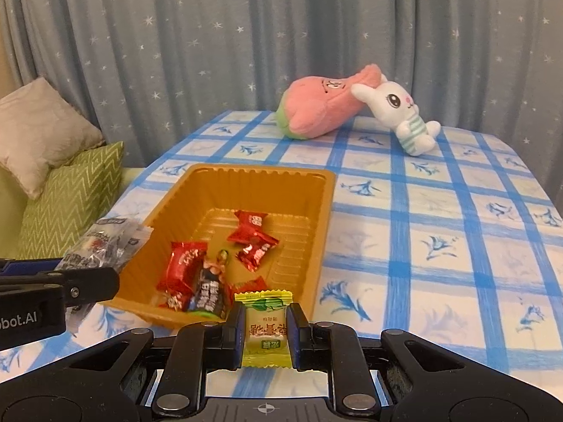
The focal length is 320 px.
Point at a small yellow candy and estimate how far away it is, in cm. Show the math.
Position in the image: (265, 331)
Opposite edges: (263, 290), (264, 368)
Apparent span = sqrt((264 - 263)^2 + (368 - 290)^2) = 78 px
Real span ≈ 3.5 cm
Depth = focal length * real span / apparent span = 320 * 3.5 / 78 = 14.4 cm
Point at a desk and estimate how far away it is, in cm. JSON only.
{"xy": [458, 246], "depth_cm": 37.7}
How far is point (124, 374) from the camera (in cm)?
6.4
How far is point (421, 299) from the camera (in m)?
0.321
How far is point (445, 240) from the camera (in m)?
0.388
